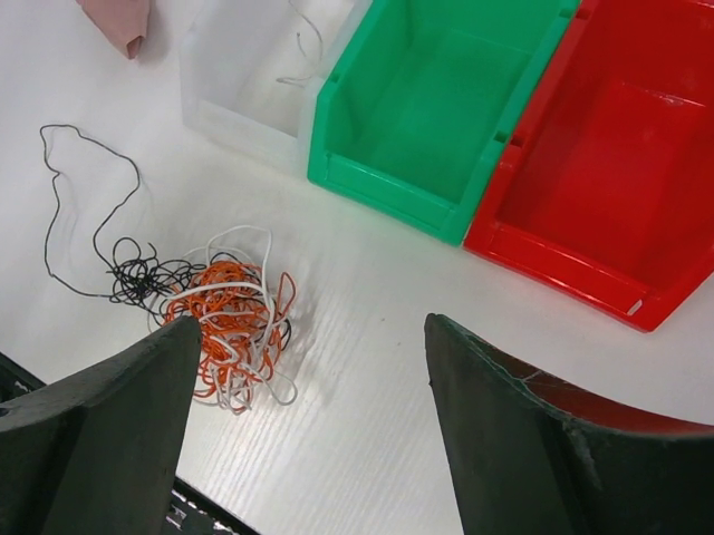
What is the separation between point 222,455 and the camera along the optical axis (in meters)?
0.34

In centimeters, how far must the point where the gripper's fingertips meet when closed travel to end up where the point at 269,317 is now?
18.0

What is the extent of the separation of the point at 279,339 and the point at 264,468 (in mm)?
95

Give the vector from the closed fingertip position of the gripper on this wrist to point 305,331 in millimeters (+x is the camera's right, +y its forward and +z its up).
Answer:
(-24, 209, -31)

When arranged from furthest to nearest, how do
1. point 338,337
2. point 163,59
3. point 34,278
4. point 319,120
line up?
point 163,59, point 34,278, point 338,337, point 319,120

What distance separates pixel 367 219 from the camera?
371mm

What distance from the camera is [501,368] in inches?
3.94

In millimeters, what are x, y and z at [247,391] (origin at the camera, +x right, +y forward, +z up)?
(-82, 351, -92)

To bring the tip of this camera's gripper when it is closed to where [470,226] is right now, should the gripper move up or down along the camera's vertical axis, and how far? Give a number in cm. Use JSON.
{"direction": "up", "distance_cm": 4.3}

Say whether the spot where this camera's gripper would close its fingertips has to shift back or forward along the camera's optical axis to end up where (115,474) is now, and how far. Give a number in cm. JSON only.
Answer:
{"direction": "back", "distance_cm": 6.6}

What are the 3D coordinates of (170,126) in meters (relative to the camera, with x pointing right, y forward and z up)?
(-0.169, 0.421, 0.127)

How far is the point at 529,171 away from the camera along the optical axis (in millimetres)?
357

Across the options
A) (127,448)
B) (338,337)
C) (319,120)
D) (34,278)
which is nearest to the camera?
(127,448)

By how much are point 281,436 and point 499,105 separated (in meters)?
0.29

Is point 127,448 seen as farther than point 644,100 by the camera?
No

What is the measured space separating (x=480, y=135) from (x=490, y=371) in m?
0.30

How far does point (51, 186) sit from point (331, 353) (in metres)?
0.31

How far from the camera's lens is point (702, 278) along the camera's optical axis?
0.873ft

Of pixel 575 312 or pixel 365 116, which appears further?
pixel 365 116

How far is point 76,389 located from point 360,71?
0.30 m

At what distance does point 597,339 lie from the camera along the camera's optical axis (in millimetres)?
327

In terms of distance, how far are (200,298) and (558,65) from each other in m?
0.27

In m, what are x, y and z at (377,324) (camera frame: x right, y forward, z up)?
(0.014, 0.351, -0.041)

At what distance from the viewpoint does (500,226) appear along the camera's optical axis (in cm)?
30.5

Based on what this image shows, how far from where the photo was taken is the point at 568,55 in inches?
11.48

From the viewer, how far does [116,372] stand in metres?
0.09

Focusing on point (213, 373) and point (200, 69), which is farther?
point (200, 69)
